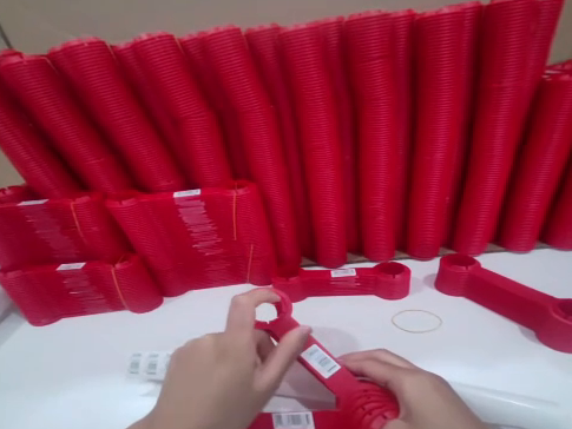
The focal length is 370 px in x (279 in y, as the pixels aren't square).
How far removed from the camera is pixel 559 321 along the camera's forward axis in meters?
0.29

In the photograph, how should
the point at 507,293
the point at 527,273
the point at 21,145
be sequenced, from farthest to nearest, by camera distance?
the point at 527,273
the point at 21,145
the point at 507,293

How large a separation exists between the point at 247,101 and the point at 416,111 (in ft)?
0.54

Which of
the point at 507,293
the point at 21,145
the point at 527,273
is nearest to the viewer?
the point at 507,293

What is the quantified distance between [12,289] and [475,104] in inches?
21.12

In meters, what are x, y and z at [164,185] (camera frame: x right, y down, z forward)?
(-0.128, -0.040, 0.396)

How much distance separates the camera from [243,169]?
0.40 metres

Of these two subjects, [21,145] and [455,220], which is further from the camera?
[455,220]

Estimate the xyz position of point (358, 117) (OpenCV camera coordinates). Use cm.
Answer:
(7.2, -12.6, 37.6)

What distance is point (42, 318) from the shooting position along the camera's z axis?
0.41 meters

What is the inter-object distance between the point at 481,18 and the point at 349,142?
17.6cm

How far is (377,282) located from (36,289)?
1.199 ft

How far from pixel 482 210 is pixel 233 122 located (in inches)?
11.98

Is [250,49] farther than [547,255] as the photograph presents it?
No

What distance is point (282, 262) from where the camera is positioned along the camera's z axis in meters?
0.46

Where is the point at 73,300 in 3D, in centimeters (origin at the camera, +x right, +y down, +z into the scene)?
(-23.7, 12.9, 41.1)

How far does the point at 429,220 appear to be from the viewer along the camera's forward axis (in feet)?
1.45

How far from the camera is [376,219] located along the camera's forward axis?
444 millimetres

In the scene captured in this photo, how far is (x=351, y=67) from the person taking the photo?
1.153 ft

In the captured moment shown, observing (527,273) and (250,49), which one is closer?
(250,49)

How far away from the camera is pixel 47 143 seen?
380mm

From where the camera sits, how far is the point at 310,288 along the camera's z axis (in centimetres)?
40.4

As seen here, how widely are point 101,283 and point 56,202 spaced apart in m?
0.12
